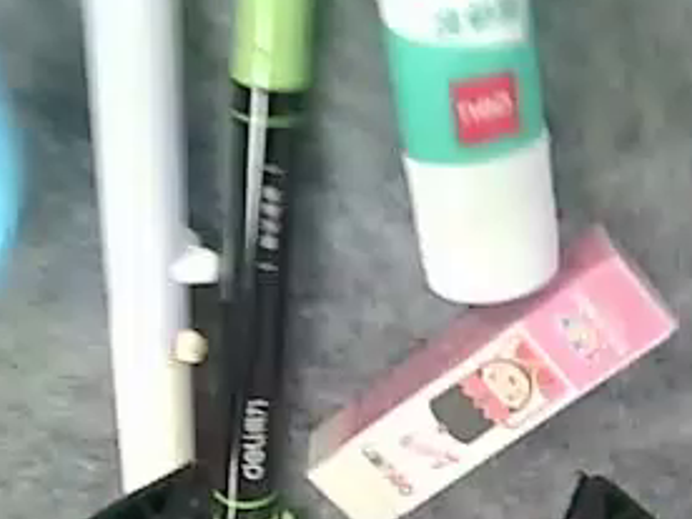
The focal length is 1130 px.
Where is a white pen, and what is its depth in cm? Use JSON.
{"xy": [139, 129], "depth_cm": 15.9}
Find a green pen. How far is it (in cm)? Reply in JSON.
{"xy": [249, 304], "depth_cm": 17.1}
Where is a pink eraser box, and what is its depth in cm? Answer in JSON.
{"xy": [492, 382], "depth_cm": 17.0}
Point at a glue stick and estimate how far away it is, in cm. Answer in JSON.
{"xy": [452, 3], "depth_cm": 14.1}
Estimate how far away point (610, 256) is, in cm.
16.2
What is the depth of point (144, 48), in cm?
15.4
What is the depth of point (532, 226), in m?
0.157
